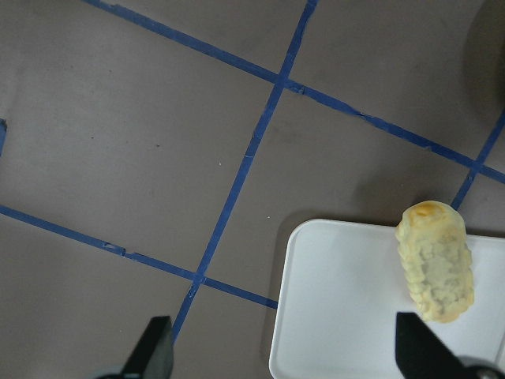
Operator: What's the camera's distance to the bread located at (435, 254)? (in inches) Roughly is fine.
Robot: 14 in
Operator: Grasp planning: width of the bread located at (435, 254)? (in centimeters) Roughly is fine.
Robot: 7 cm
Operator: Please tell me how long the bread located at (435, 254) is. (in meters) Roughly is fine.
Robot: 0.13 m
